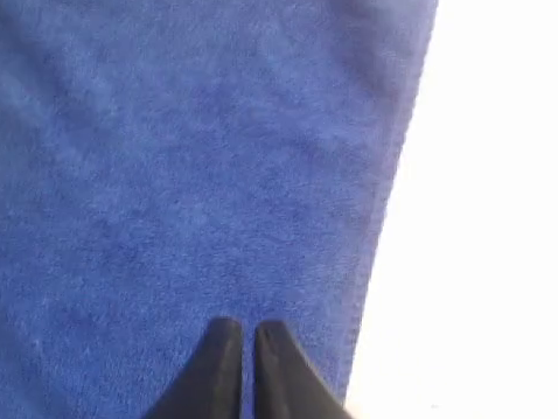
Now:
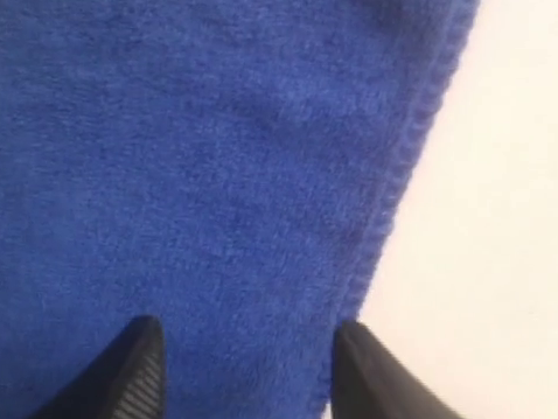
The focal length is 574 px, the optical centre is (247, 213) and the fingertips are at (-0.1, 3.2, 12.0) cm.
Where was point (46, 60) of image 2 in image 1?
[176, 118]
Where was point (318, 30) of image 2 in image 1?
[337, 97]
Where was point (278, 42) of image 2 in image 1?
[315, 104]
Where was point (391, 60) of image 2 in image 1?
[377, 113]
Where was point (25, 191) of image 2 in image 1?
[159, 206]
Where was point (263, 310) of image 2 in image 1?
[314, 275]
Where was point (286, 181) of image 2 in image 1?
[323, 188]
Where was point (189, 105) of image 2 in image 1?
[264, 144]
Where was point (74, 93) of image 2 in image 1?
[193, 139]
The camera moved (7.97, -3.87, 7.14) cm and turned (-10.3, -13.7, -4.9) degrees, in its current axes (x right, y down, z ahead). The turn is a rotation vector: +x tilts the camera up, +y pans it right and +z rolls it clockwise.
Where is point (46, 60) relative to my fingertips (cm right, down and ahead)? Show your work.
Match in image 1: (176, 118)
Lens distortion: small
Without the rotation = (176, 118) rotated by (10.3, 13.7, 4.9) degrees = (327, 7)
Shift in x = 327 - 46 = 281 px
Pixels from centre = 327 - 247 = 80 px
Depth = (focal length · move right - pixels from centre · move ahead) / shift = (574 · 7.97 - 80 · 7.14) / 281 = (4574.78 - 571.2) / 281 = 4003.58 / 281 = 14.2 cm
Right of the camera = (x - centre x) · depth / focal length = (46 - 247) · 14.2 / 574 = -5.0 cm
Down from the camera = (y - centre y) · depth / focal length = (60 - 213) · 14.2 / 574 = -3.8 cm
From the fingertips = (right, down, depth) - fingertips = (-5.0, -3.8, 14.2) - (-0.1, 3.2, 12.0) = (-4.9, -7.0, 2.2) cm
Between the fingers? no
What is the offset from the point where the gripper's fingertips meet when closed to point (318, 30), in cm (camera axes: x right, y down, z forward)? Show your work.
Match in image 1: (337, 97)
Lens distortion: small
Without the rotation = (337, 97) rotated by (10.3, 13.7, 4.9) degrees = (512, -14)
Shift in x = 512 - 318 = 194 px
Pixels from centre = 512 - 247 = 265 px
Depth = (focal length · move right - pixels from centre · move ahead) / shift = (574 · 7.97 - 265 · 7.14) / 194 = (4574.78 - 1892.1) / 194 = 2682.68 / 194 = 13.8 cm
Right of the camera = (x - centre x) · depth / focal length = (318 - 247) · 13.8 / 574 = 1.7 cm
Down from the camera = (y - centre y) · depth / focal length = (30 - 213) · 13.8 / 574 = -4.4 cm
From the fingertips = (right, down, depth) - fingertips = (1.7, -4.4, 13.8) - (-0.1, 3.2, 12.0) = (1.8, -7.6, 1.8) cm
Between the fingers? no
